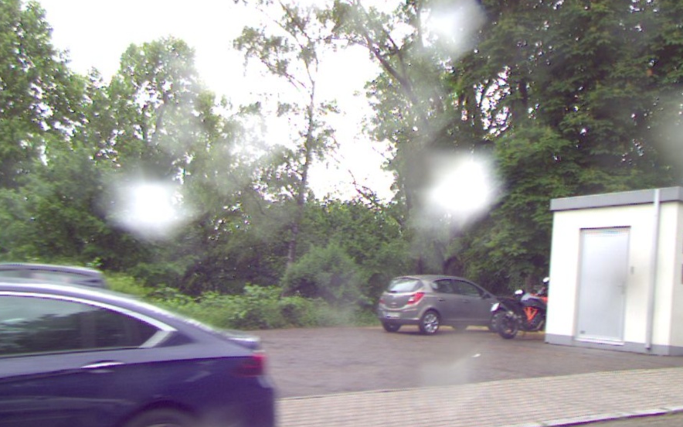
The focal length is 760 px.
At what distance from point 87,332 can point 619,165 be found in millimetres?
19684

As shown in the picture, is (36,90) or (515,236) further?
(36,90)

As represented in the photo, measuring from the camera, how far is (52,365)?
176 inches

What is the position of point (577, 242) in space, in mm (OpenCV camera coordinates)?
(4982, 613, 16357)

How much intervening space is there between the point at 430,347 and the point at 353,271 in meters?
12.0

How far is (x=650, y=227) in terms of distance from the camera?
14880 millimetres

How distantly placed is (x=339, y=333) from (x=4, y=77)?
1179 inches

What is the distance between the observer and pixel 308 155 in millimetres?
28447

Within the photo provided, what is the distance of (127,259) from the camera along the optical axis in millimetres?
28242

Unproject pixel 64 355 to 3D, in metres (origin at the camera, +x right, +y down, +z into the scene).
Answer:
(-1.69, 0.83, 4.53)

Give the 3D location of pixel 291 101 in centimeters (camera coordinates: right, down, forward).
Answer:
(-184, -388, 2790)

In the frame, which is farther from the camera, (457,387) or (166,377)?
(457,387)

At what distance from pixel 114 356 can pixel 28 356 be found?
20.7 inches

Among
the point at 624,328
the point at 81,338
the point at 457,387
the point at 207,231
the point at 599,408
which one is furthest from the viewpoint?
the point at 207,231

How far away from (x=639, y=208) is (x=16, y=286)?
13147 mm

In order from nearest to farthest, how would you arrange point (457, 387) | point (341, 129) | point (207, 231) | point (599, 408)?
1. point (599, 408)
2. point (457, 387)
3. point (207, 231)
4. point (341, 129)

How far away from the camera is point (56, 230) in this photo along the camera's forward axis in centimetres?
2424

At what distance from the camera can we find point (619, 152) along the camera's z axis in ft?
76.6

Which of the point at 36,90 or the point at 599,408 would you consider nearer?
the point at 599,408

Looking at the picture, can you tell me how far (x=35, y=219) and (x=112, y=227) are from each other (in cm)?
246

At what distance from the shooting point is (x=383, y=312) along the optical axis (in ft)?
65.5

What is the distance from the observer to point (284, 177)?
1145 inches

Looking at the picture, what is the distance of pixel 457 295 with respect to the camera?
20.0m
